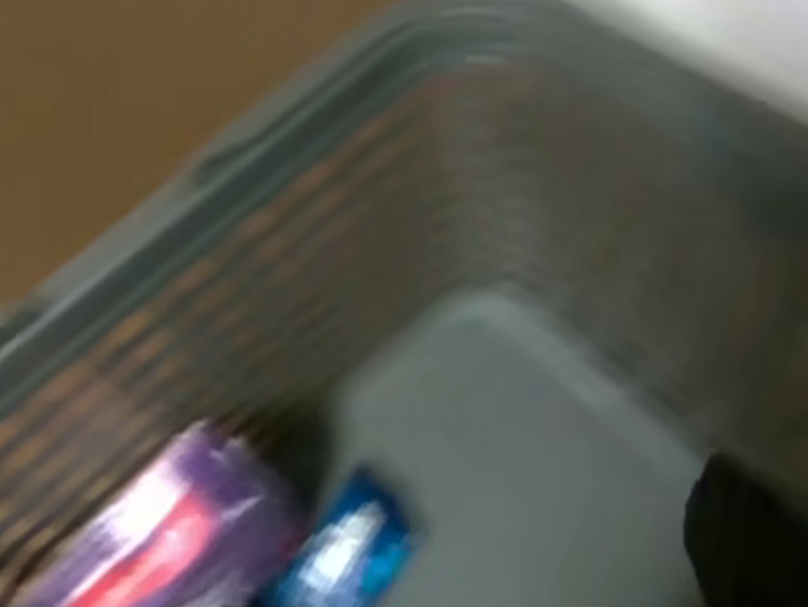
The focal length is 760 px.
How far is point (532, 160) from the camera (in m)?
0.411
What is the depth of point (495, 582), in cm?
45.3
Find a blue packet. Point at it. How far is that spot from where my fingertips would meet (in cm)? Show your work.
Where the fingertips would meet: at (315, 493), depth ≈ 9.5 cm
Blue packet: at (354, 551), depth ≈ 45.2 cm
Ahead = object depth − fingertip depth = 45.2 − 9.5 = 35.7 cm
Right of the fingertips ≈ 2.0 cm
Down from the fingertips ≈ 16.1 cm
Distance = √(ahead² + right² + down²) = √(35.7² + 2.0² + 16.1²) = 39.2 cm
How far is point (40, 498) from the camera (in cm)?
36.8
